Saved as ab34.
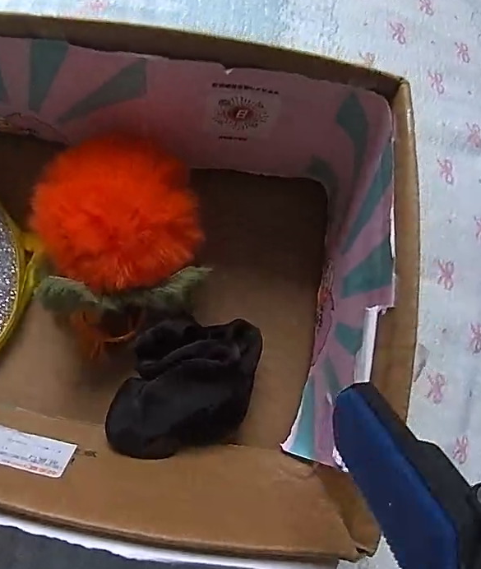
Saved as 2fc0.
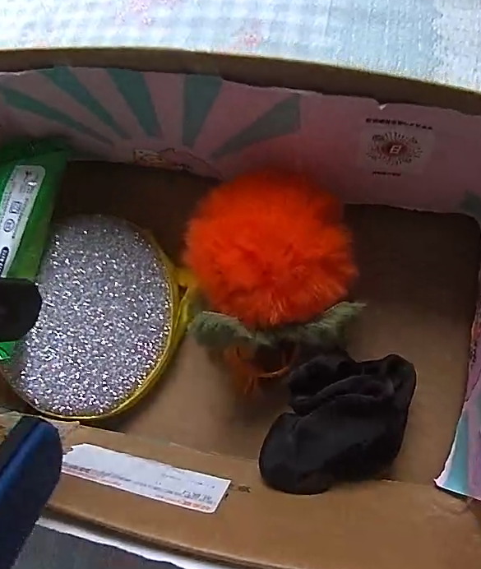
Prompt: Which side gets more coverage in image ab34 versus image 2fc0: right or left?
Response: right

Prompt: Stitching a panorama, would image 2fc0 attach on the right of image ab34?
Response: no

